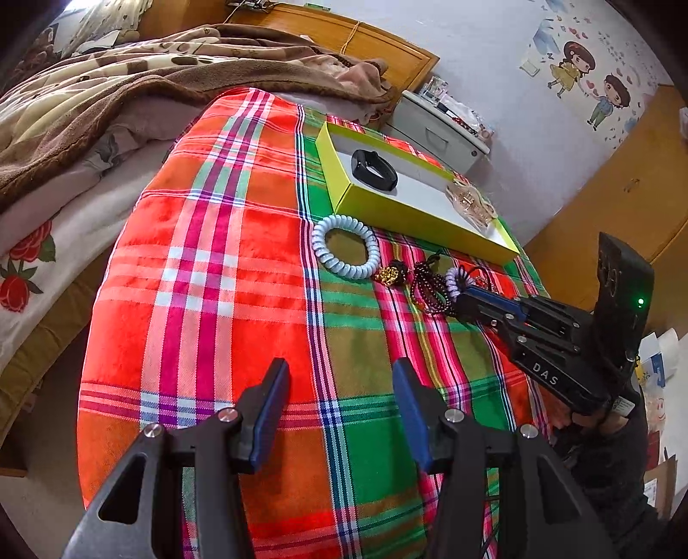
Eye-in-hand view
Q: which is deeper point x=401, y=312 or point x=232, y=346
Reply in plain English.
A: Of the two, point x=401, y=312 and point x=232, y=346, the farther is point x=401, y=312.
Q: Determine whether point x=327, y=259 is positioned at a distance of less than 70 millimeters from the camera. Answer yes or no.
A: No
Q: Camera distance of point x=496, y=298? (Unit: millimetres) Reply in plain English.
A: Seen from the camera, point x=496, y=298 lies at a depth of 188 millimeters.
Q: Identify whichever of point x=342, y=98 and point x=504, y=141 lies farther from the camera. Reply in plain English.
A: For point x=342, y=98 versus point x=504, y=141, the deeper object is point x=504, y=141.
